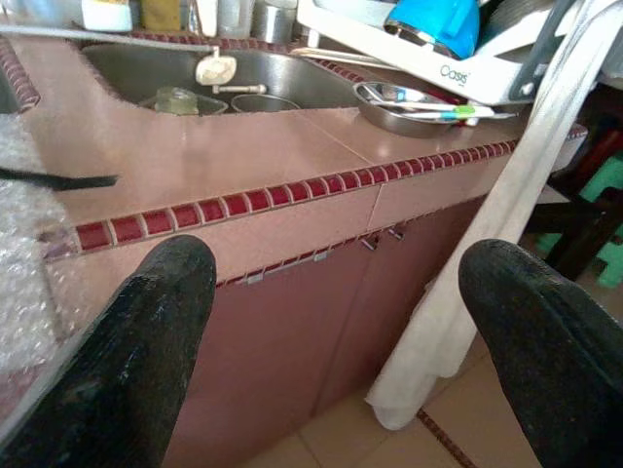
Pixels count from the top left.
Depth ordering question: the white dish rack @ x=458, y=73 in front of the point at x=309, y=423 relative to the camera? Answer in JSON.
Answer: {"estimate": true}
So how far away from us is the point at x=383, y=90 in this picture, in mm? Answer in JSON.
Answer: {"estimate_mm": 503}
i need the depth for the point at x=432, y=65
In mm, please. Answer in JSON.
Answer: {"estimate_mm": 533}
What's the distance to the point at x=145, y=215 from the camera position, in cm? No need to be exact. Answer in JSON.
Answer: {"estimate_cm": 26}
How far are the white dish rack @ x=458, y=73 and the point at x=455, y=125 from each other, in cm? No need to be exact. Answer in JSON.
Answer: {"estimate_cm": 7}
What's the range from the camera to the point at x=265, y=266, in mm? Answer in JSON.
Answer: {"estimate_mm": 356}
